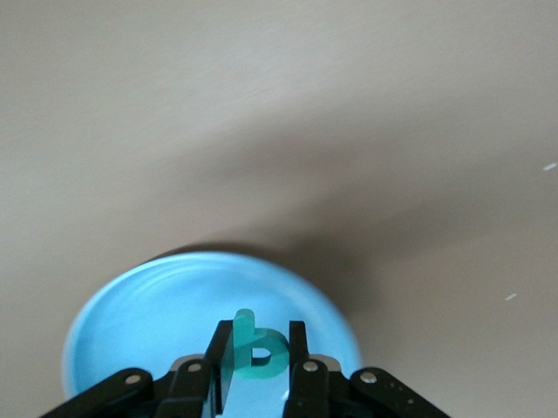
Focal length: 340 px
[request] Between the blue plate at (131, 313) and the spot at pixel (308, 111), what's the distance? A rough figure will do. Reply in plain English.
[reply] The real-world distance between the blue plate at (131, 313) and the spot at pixel (308, 111) is approximately 176 millimetres.
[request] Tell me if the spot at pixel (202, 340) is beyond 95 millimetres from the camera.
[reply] yes
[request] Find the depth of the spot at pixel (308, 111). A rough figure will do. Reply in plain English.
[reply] Relative to the camera, the spot at pixel (308, 111) sits at a depth of 202 millimetres.
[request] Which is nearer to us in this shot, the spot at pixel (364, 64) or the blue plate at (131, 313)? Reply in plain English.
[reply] Comparing how far the spot at pixel (364, 64) and the blue plate at (131, 313) are from the camera, the nearer is the spot at pixel (364, 64).
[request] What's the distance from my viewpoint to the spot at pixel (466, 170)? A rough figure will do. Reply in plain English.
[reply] From where the picture was taken, the spot at pixel (466, 170) is about 212 millimetres away.
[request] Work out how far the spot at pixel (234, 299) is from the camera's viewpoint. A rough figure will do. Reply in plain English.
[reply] In this image, the depth of the spot at pixel (234, 299) is roughly 226 millimetres.
